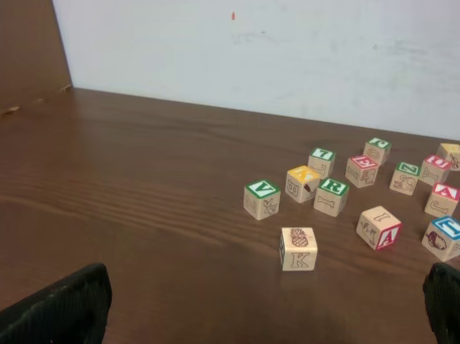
Say whether the plain cube at (x=297, y=248) is less than 3 in from the pincer tips. Yes or no?
Answer: no
